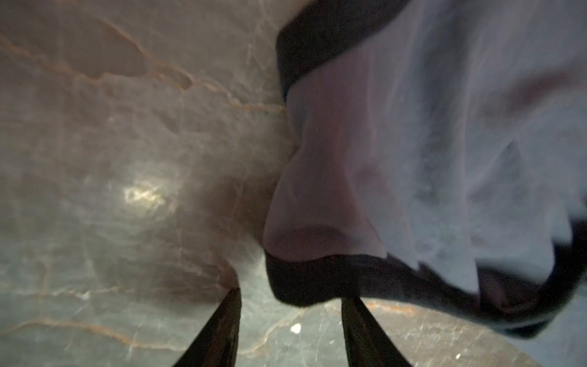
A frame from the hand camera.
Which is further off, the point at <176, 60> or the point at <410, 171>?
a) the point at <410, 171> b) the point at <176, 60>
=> a)
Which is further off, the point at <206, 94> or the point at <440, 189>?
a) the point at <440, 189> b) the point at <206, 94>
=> a)
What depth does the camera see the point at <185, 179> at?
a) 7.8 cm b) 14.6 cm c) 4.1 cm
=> a)
